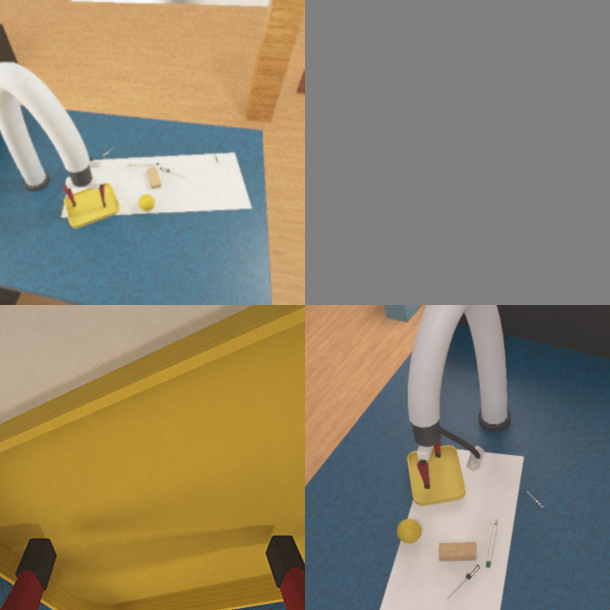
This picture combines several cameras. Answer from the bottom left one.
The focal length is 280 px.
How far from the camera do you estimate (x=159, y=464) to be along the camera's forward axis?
10.3 centimetres

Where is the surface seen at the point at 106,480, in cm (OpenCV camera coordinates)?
(-1.7, 0.9, 11.0)

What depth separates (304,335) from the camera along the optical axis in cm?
7.4

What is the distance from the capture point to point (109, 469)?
10.6 cm

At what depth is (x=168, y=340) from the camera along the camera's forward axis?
0.261 ft

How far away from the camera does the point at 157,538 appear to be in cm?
13.1

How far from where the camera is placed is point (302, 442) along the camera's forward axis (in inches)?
3.73

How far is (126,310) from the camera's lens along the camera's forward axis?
76 millimetres

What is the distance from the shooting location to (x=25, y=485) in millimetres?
113

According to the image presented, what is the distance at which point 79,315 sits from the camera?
7.7 centimetres
